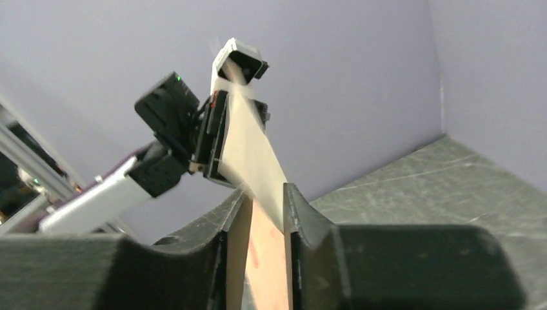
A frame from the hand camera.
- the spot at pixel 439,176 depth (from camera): 29in
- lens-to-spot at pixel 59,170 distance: 28in
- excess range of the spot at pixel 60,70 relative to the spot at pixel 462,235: 23in
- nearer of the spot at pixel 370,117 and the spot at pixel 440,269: the spot at pixel 440,269
